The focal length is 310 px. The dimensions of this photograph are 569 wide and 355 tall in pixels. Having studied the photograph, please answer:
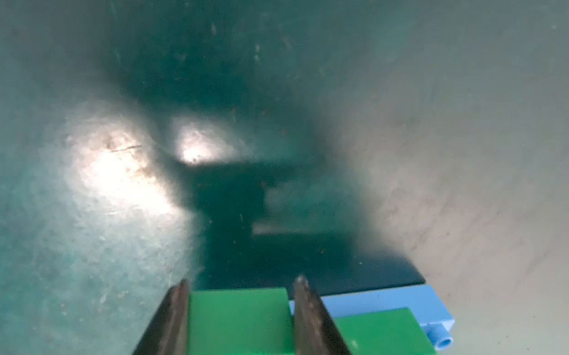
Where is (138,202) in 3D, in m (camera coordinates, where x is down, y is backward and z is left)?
(0.008, -0.102, 0.051)

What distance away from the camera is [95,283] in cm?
11.7

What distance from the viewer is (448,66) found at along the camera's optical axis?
11.0 cm

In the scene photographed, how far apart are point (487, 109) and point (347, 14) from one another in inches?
2.81

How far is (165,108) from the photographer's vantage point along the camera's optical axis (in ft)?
0.28

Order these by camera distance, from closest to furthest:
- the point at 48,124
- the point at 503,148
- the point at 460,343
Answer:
the point at 48,124 < the point at 503,148 < the point at 460,343

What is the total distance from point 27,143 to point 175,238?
0.06 meters

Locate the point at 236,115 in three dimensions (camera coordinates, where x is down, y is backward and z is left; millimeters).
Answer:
(-19, -95, 15)

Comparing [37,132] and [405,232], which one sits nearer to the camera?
[37,132]

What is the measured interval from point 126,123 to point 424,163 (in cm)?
11.3

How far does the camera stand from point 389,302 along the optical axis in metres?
0.15

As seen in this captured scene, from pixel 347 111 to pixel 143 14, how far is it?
70 millimetres

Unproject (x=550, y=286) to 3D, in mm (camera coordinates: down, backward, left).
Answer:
(60, -224, -162)

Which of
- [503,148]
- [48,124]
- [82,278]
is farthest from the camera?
[503,148]

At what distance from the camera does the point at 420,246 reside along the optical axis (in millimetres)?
162

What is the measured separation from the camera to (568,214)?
0.602 ft

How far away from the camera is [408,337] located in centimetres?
12.9

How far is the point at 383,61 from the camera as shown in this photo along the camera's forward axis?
0.331 ft

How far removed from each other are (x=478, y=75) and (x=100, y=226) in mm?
143

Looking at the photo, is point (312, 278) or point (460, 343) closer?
point (312, 278)

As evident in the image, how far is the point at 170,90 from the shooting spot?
84 mm

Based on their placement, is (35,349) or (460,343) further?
(460,343)

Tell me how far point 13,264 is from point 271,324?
92mm
